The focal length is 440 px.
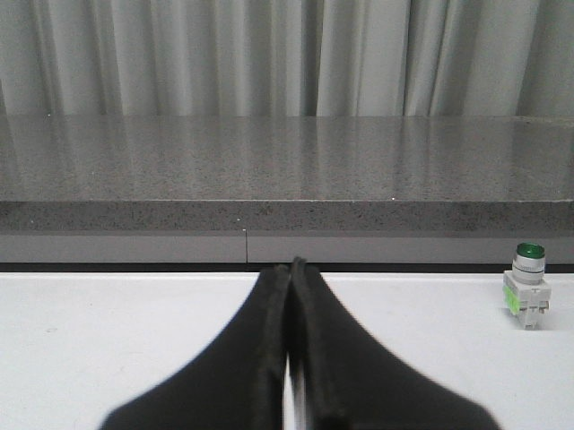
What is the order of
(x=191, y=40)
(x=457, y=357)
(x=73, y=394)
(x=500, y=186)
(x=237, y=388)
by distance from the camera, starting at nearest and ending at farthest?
(x=237, y=388), (x=73, y=394), (x=457, y=357), (x=500, y=186), (x=191, y=40)

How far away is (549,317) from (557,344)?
46mm

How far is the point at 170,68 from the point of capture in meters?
1.068

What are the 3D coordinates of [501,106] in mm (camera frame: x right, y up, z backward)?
(536, 228, -1116)

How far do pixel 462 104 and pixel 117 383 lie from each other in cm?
103.7

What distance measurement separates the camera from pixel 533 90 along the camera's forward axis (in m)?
1.136

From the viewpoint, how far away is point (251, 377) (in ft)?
0.209

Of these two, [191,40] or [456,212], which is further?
[191,40]

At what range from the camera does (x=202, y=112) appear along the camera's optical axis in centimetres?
110.5

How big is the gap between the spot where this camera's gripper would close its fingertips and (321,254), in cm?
42.2

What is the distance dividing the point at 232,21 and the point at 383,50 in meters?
0.358

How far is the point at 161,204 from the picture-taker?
502 mm

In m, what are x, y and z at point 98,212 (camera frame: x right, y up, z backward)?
(-0.215, -0.018, -0.505)

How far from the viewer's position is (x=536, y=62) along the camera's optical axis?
1105 mm

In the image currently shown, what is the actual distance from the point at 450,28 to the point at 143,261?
2.889 feet

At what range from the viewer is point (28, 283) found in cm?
50.3

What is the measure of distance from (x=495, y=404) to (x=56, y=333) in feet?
1.270

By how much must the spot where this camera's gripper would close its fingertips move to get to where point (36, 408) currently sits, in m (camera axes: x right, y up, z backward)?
(-0.189, -0.126, -0.219)

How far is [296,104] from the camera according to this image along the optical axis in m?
1.094

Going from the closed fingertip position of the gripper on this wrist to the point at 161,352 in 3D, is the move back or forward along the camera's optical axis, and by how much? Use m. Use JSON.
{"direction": "forward", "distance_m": 0.282}

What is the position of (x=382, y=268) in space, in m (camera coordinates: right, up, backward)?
(0.116, -0.087, -0.540)

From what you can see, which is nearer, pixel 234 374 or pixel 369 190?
pixel 234 374

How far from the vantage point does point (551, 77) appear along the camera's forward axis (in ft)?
3.685

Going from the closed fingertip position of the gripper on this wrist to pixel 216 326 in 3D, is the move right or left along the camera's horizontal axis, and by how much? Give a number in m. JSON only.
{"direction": "left", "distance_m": 0.069}

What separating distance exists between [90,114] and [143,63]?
0.183 metres

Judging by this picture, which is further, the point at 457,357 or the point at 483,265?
the point at 483,265

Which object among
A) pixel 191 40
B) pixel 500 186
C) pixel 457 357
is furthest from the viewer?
pixel 191 40
